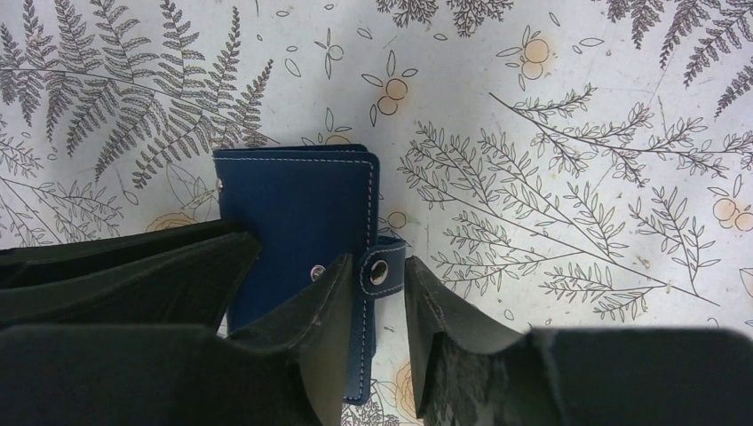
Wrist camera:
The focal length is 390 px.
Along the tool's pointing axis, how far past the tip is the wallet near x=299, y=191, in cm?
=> 2.8 centimeters.
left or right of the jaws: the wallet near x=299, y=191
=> Left.
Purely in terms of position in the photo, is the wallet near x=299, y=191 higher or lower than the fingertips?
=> Higher.
